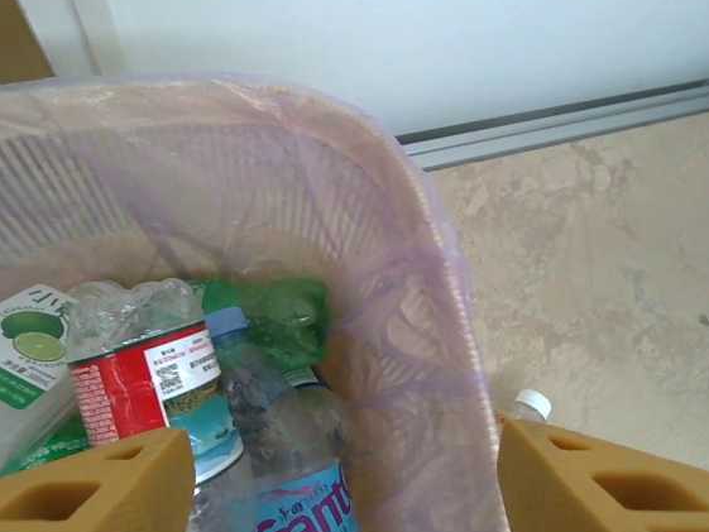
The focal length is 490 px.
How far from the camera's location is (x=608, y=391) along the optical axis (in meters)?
0.502

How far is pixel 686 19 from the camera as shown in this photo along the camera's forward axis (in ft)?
2.216

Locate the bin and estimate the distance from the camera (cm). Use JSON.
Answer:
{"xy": [431, 217], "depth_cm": 19.6}

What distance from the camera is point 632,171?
646 millimetres

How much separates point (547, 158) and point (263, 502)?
0.552m

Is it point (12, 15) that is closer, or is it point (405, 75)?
point (12, 15)

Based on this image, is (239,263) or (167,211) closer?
(167,211)

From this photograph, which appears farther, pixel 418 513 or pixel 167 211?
pixel 167 211

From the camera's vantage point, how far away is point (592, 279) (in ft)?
1.838

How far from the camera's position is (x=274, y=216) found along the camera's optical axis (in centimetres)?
28.5

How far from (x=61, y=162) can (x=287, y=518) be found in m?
0.203

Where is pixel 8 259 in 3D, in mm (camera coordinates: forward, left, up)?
(260, 189, 3)

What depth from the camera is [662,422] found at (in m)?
0.495

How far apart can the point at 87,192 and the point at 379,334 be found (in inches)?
6.47

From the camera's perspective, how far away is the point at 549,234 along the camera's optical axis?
58.1cm

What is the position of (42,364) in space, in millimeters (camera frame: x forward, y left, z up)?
(218, 142, -45)

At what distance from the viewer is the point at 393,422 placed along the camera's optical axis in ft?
0.782

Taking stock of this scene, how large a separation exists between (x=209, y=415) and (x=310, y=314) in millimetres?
120
